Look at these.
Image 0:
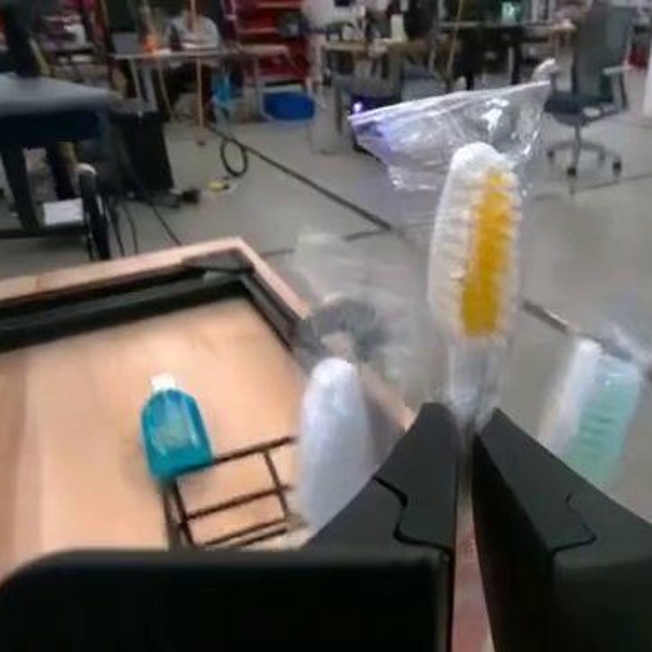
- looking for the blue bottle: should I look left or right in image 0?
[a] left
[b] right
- [a] left
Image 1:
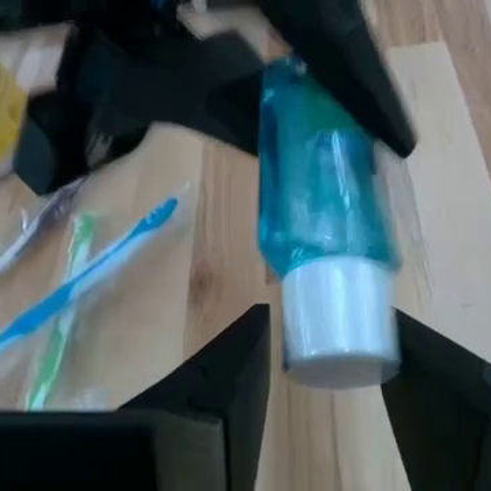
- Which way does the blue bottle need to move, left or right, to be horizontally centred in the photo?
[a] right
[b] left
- [b] left
